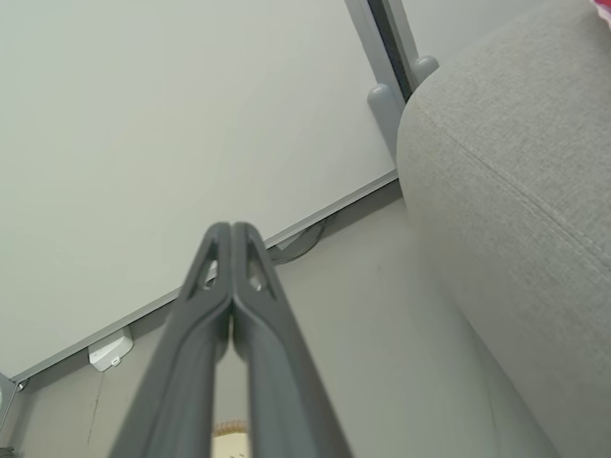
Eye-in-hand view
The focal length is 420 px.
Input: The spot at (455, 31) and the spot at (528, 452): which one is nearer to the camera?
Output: The spot at (528, 452) is closer to the camera.
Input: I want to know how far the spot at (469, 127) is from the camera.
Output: Close to 13.6 in.
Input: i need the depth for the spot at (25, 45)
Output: The camera is 20.1 in from the spot at (25, 45).
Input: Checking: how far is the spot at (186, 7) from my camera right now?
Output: The depth is 21.5 in.
